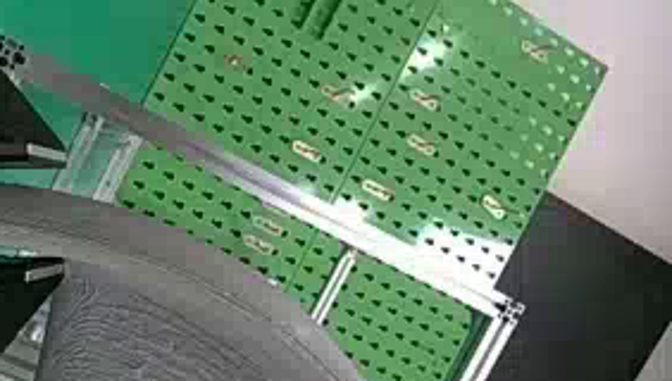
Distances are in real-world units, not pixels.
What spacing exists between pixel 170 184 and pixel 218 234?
0.161 meters

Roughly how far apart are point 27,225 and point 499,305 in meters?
0.384

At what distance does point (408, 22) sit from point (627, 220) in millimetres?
922

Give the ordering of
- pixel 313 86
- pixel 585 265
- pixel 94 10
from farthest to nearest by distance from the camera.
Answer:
1. pixel 585 265
2. pixel 313 86
3. pixel 94 10

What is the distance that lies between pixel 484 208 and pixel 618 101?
57.2 cm

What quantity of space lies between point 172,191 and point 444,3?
79.5cm

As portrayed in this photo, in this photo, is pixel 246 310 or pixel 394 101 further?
pixel 394 101

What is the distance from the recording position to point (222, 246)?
1191 millimetres

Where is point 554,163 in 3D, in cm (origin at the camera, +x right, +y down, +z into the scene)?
(56.1, -6.9, 142.3)

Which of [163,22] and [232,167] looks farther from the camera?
[163,22]

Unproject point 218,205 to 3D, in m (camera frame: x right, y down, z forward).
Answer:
(-0.278, 0.036, 1.181)

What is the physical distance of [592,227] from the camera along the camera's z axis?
1540mm

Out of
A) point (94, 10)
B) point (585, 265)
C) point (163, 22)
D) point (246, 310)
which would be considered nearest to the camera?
point (246, 310)

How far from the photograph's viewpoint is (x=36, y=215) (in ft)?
0.415

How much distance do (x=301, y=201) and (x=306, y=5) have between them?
3.080 ft

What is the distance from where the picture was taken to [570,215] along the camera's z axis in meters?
1.516

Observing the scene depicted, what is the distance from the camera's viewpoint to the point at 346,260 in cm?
79.9

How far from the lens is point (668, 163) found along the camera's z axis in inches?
65.63

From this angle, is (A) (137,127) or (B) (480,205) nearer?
(A) (137,127)

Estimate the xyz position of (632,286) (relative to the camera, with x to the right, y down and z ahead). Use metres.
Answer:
(0.854, 0.284, 1.599)

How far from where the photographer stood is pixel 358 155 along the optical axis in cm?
127.0

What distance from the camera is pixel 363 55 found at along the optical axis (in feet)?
4.120

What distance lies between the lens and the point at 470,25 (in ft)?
4.357
